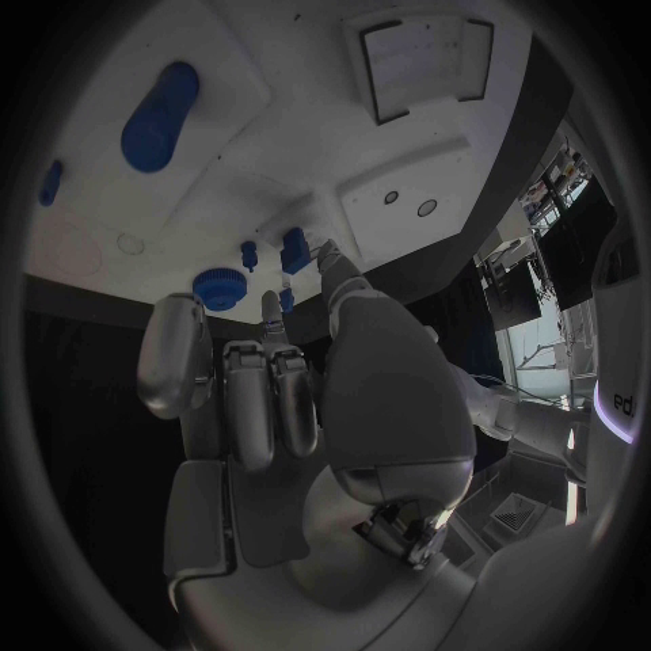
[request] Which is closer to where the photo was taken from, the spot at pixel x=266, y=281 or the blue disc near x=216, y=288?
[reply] The blue disc near x=216, y=288.
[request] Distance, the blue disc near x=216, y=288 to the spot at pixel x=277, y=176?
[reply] 111mm.
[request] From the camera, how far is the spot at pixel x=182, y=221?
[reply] 102mm.
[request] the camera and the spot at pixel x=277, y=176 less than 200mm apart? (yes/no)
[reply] Yes.
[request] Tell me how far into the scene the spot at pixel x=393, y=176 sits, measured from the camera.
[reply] 111mm.
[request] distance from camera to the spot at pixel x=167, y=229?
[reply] 100mm.
